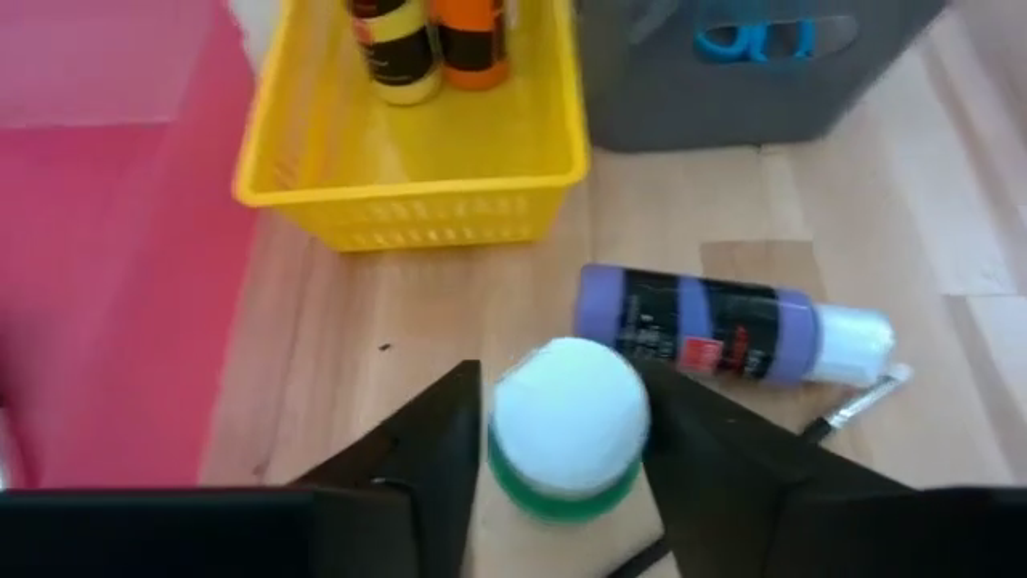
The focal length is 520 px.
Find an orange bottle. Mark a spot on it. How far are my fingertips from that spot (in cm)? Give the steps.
Where the fingertips would meet: pixel (564, 385), depth ≈ 11.0 cm
Orange bottle: pixel (478, 74), depth ≈ 24.6 cm
Ahead = object depth − fingertip depth = 24.6 − 11.0 = 13.6 cm
Right of the fingertips ≈ -2.8 cm
Down from the fingertips ≈ -12.3 cm
Straight-line distance = √(ahead² + right² + down²) = √(13.6² + (-2.8)² + (-12.3)²) = 18.5 cm
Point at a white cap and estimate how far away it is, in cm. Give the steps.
Position in the image: (857, 334)
Edges: (847, 383), (857, 308)
Apparent span = √((857 − 847)² + (383 − 308)²) = 76 px
Real span ≈ 2.5 cm
Depth = focal length × real span / apparent span = 520 × 2.5 / 76 = 17.1 cm
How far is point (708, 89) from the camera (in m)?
0.200
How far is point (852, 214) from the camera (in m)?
0.219
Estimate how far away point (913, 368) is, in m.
0.189
